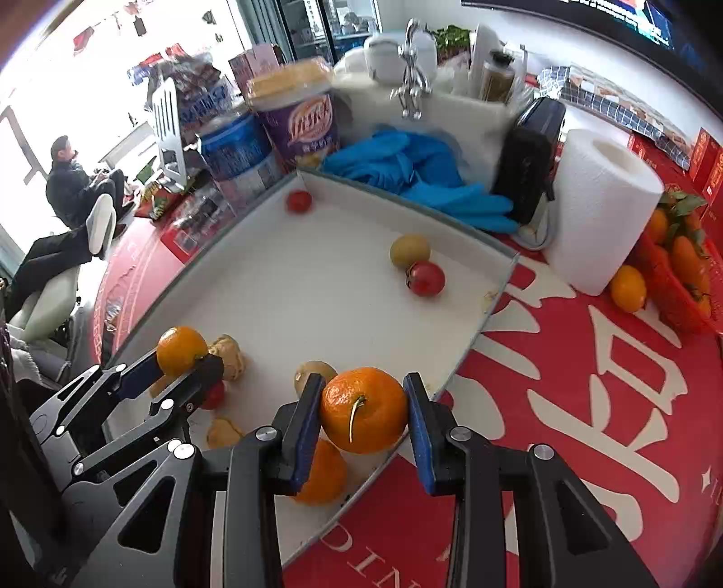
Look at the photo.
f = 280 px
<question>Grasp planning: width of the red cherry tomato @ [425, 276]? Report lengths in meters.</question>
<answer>about 0.024 m</answer>
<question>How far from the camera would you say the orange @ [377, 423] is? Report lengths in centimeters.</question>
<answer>about 9.2 cm</answer>
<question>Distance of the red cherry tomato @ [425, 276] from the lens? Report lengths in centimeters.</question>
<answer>about 16.9 cm</answer>
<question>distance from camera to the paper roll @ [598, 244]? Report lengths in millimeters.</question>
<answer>about 131 mm</answer>
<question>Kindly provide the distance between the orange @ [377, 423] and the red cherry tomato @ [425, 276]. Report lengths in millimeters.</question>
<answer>about 103 mm</answer>
